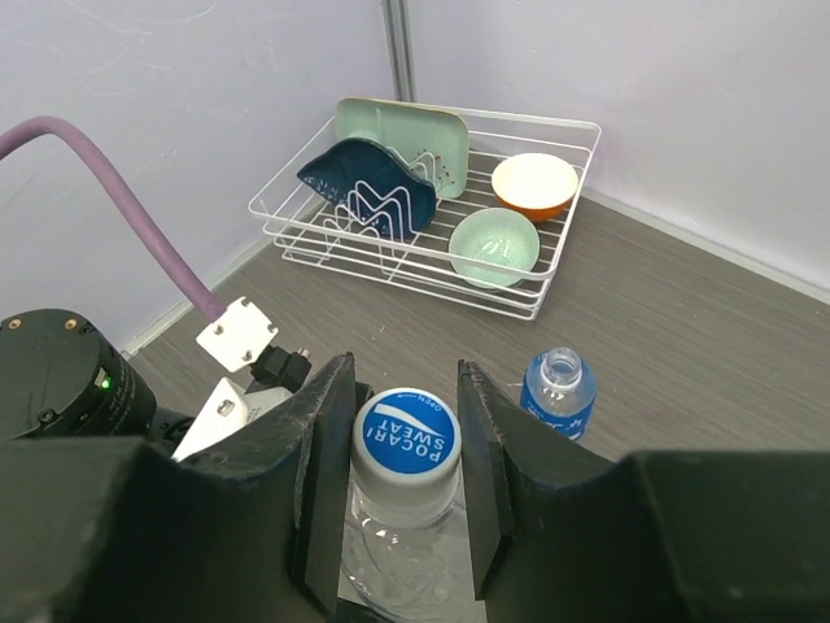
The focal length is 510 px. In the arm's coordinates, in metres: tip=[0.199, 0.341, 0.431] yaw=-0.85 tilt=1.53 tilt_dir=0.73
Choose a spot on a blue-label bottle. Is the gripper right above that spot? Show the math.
Blue-label bottle: pixel (559, 391)
Where the gripper would land: (463, 596)
Error right in the picture ≈ 0.088 m
Error up in the picture ≈ 0.113 m
Picture right, in the arm's axes = (cos(yaw), sin(yaw)) = (cos(-0.85), sin(-0.85)) = (0.660, -0.751)
Picture up, in the arm's axes = (-sin(yaw), cos(yaw)) = (0.751, 0.660)
Move = error right × picture right + error up × picture up = 0.088 × (0.660, -0.751) + 0.113 × (0.751, 0.660) = (0.143, 0.008) m
Goal = tip + move = (0.199, 0.341) + (0.143, 0.008) = (0.342, 0.349) m
Distance to move = √(0.143² + 0.008²) = 0.143 m
Lined up (within 0.02 m)? 0.143 ≥ 0.02, so no
